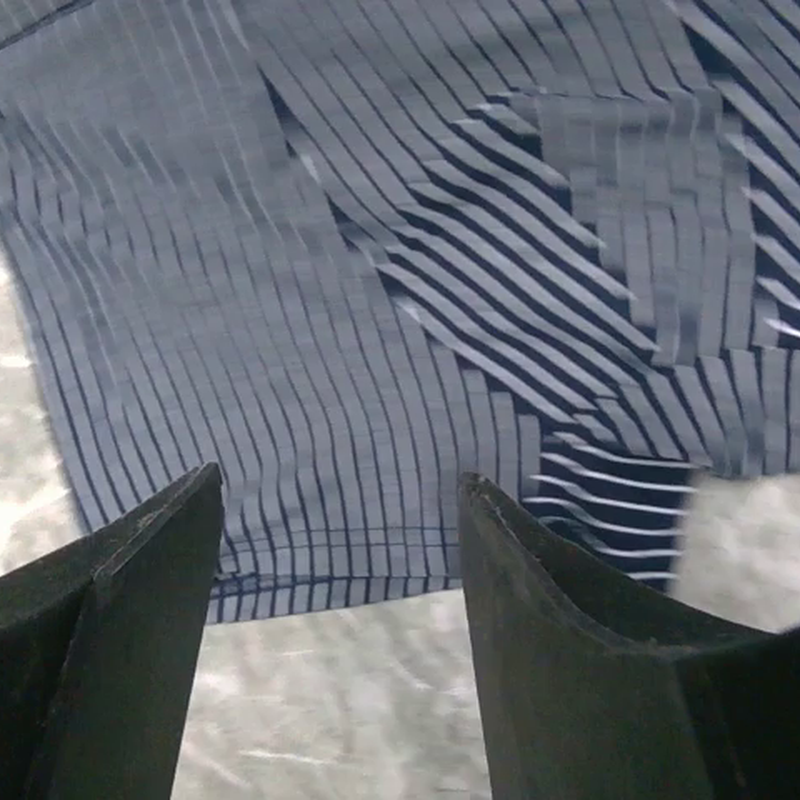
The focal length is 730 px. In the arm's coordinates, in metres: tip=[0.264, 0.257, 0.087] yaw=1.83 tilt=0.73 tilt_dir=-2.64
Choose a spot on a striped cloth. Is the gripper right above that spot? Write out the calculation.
Striped cloth: at (582, 249)
Where the gripper would land: (397, 416)
Error right in the picture ≈ 0.053 m
Error up in the picture ≈ 0.050 m
Picture right, in the arm's axes = (cos(yaw), sin(yaw)) = (cos(1.83), sin(1.83)) = (-0.256, 0.967)
Picture up, in the arm's axes = (-sin(yaw), cos(yaw)) = (-0.967, -0.256)
Move = error right × picture right + error up × picture up = 0.053 × (-0.256, 0.967) + 0.050 × (-0.967, -0.256) = (-0.062, 0.038) m
Target = tip + move = (0.264, 0.257) + (-0.062, 0.038) = (0.202, 0.295) m
Distance to move = √((-0.062)² + 0.038²) = 0.073 m
Lined up (within 0.02 m)? 0.073 ≥ 0.02, so no
